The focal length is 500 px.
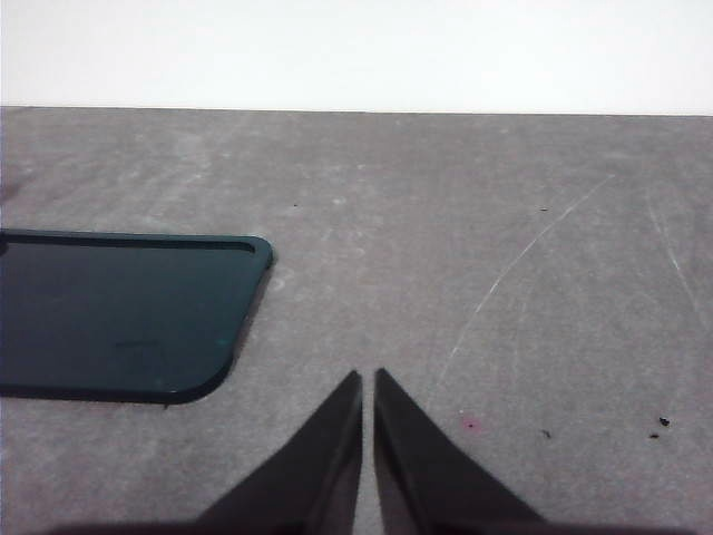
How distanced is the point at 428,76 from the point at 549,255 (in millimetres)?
359

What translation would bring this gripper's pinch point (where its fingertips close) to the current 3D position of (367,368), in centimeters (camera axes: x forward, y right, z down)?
(16.5, 0.0, 2.9)

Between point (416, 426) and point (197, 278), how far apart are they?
295mm

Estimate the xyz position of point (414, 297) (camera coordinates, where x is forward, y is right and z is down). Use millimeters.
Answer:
(344, 34, 21)

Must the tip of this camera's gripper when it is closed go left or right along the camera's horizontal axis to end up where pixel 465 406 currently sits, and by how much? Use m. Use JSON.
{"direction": "right", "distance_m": 0.051}

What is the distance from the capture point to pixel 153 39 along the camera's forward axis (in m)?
0.65

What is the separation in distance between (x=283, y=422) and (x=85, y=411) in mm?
104

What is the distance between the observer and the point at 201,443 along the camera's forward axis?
24.6 centimetres

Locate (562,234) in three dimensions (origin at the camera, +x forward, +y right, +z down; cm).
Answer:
(41.4, 16.2, -2.6)

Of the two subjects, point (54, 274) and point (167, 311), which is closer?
point (167, 311)

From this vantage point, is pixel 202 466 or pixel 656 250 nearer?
pixel 202 466

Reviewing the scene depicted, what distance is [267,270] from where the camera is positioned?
1.215 feet

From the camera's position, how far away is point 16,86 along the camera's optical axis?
0.69m

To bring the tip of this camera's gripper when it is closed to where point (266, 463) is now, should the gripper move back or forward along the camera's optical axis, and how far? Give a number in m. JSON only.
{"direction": "back", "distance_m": 0.042}

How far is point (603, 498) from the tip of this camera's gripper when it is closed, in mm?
160

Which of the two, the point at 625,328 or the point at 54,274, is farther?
the point at 54,274

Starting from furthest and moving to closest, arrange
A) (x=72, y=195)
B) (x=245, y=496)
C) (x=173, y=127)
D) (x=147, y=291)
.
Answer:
(x=173, y=127) → (x=72, y=195) → (x=147, y=291) → (x=245, y=496)

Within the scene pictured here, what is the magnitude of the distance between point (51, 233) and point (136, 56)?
35.9cm

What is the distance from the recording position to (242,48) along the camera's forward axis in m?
0.65

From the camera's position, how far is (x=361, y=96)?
2.190 ft

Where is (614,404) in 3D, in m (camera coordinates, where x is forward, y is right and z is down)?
(0.266, 0.131, 0.073)

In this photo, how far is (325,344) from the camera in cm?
30.4

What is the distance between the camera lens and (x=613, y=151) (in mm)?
569

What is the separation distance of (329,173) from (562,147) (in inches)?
10.66

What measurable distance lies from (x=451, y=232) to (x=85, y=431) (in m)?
0.29

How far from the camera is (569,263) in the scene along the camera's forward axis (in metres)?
0.38

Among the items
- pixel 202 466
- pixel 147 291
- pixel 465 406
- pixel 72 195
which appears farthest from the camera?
pixel 72 195
